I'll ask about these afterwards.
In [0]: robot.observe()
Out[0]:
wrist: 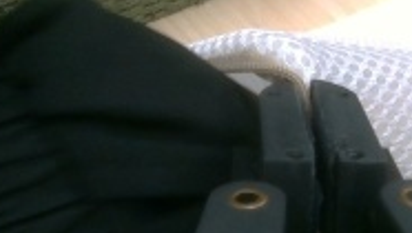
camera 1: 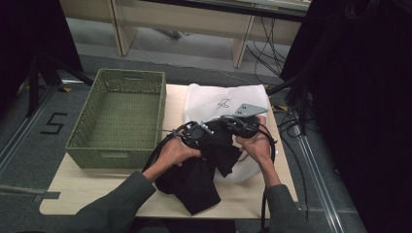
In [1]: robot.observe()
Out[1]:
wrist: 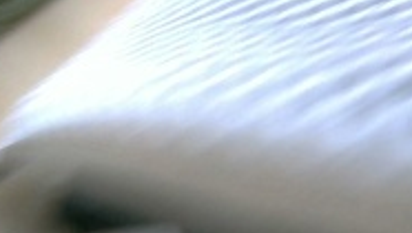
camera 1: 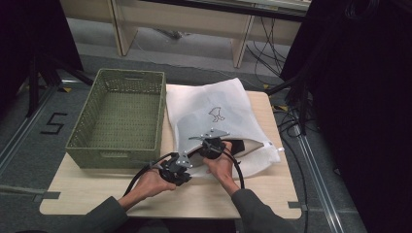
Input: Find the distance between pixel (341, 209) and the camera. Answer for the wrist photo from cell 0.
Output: About 0.077 m from the camera.
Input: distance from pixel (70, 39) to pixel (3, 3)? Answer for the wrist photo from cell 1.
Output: ~0.036 m
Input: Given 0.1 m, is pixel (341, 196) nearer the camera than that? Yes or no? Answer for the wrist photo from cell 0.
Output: yes
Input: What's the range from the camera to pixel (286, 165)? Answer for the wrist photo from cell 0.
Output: 0.077 m, roughly.
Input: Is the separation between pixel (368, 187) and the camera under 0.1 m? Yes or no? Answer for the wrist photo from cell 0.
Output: yes
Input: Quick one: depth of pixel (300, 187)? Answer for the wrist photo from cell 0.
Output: 0.078 m.
